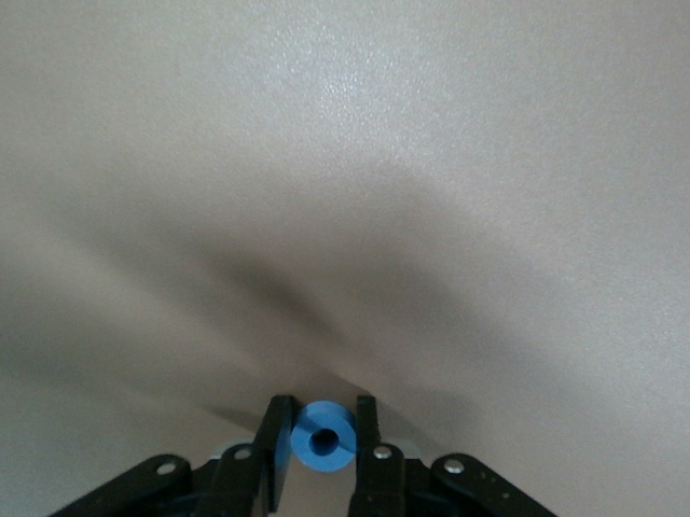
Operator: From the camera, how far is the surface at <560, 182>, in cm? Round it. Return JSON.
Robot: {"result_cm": 14}
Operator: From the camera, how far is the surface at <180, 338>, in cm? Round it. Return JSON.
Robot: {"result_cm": 15}
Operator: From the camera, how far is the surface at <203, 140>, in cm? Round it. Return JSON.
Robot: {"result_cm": 13}
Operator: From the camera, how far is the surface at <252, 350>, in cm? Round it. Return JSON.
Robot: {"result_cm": 15}
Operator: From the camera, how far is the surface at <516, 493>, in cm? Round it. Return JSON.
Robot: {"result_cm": 10}
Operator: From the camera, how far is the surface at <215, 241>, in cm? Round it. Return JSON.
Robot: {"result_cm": 14}
